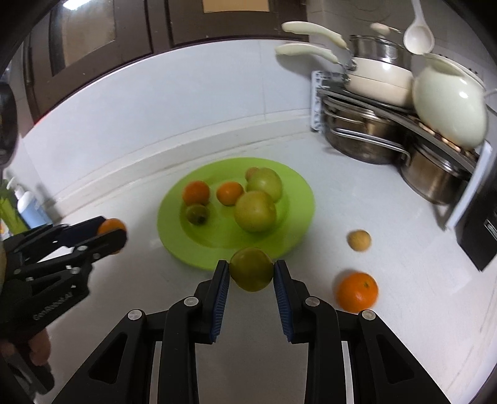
Operator: With view-space z negative in front of the camera, would the small tan fruit at (x=358, y=240) or the small green fruit at (x=251, y=273) have a z of greater magnitude? Answer the small tan fruit at (x=358, y=240) or the small green fruit at (x=251, y=273).
Robot: The small tan fruit
Operator: Seen from the camera, does reaching the small tan fruit at (x=358, y=240) from its right put the hand between the small green fruit at (x=251, y=273) and the small tan fruit at (x=358, y=240)?
Robot: No
Operator: Sliding the small green fruit at (x=251, y=273) toward the small tan fruit at (x=358, y=240)? Push it right or left, as the camera sees it?
Robot: Right
Operator: If the camera's far clipping plane were pulled steadily inward, which of the small tan fruit at (x=358, y=240) or the small green fruit at (x=251, y=273) would get clipped first?
Robot: The small tan fruit
